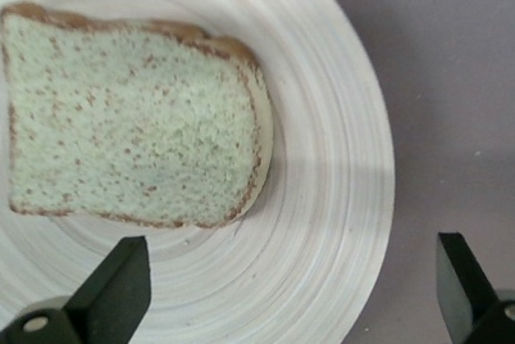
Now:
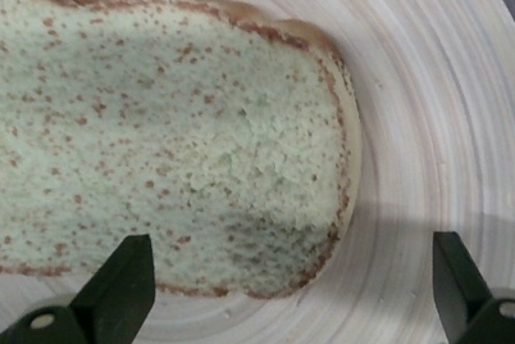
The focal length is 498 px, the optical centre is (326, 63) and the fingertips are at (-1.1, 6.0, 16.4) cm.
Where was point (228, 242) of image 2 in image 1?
[182, 190]
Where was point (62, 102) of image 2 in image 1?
[64, 94]
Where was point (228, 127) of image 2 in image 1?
[179, 111]
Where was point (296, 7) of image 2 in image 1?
[224, 26]
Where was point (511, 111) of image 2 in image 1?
[362, 100]
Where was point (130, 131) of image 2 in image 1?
[112, 114]
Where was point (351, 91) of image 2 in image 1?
[262, 86]
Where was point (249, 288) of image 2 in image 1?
[197, 220]
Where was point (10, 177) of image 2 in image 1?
[29, 147]
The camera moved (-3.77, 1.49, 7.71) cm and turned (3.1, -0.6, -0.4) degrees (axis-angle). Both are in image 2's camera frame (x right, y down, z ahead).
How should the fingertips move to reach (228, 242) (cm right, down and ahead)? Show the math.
In image 1: (182, 190)
Lens distortion: small
Corrected for the turn = (182, 190) rotated by (-3.1, 0.6, 0.4) degrees = (184, 218)
Shift in x = 184 - 228 = -44 px
Pixels from centre = 184 - 326 = -142 px
Depth = (focal length × move right - pixels from centre × move ahead) / shift = (498 × (-3.77) - (-142) × 7.71) / (-44) = (-1877.46 - (-1094.82)) / (-44) = -782.64 / (-44) = 17.8 cm
Right of the camera = (x - centre x) × depth / focal length = (228 - 326) × 17.8 / 498 = -3.5 cm
Down from the camera = (y - centre y) × depth / focal length = (242 - 63) × 17.8 / 498 = 6.4 cm
Offset = (right, down, depth) - fingertips = (-3.5, 6.4, 17.8) - (-1.1, 6.0, 16.4) = (-2.4, 0.4, 1.4) cm
Is that point where the fingertips would close? no
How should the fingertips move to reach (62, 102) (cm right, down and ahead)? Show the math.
In image 1: (64, 94)
Lens distortion: small
Corrected for the turn = (64, 94) rotated by (-3.1, 0.6, 0.4) degrees = (69, 119)
Shift in y = 119 - 102 = 17 px
Pixels from centre = 119 - 63 = 56 px
Depth = (focal length × move down - pixels from centre × move ahead) / shift = (498 × 1.49 - 56 × 7.71) / 17 = (742.02 - 431.76) / 17 = 310.26 / 17 = 18.3 cm
Right of the camera = (x - centre x) × depth / focal length = (62 - 326) × 18.3 / 498 = -9.7 cm
Down from the camera = (y - centre y) × depth / focal length = (102 - 63) × 18.3 / 498 = 1.4 cm
Offset = (right, down, depth) - fingertips = (-9.7, 1.4, 18.3) - (-1.1, 6.0, 16.4) = (-8.6, -4.6, 1.9) cm
Is that point where the fingertips would close? no
